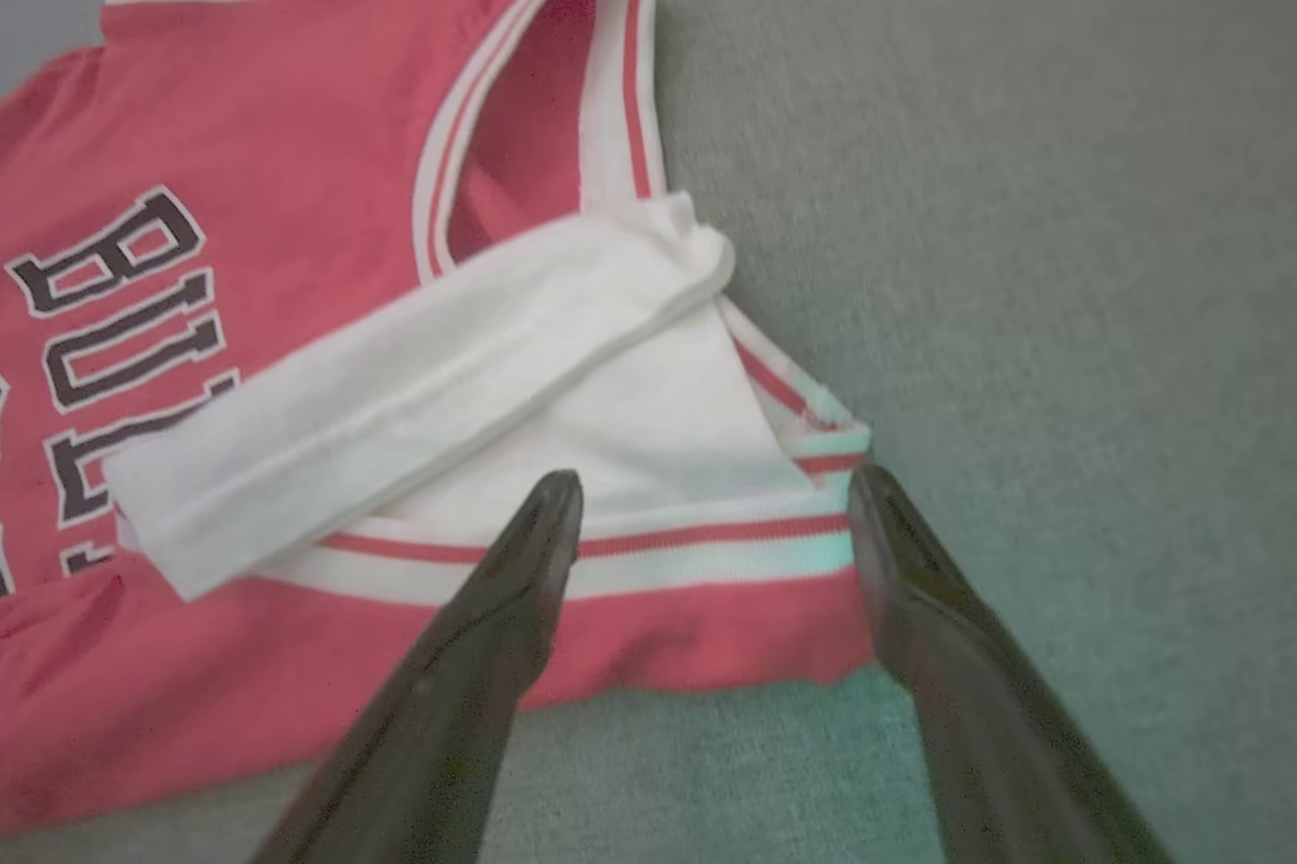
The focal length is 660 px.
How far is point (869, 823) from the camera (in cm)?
13.1
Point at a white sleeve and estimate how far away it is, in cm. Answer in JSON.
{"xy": [421, 396], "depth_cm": 14.0}
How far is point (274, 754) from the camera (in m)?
0.143
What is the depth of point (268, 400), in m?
0.137
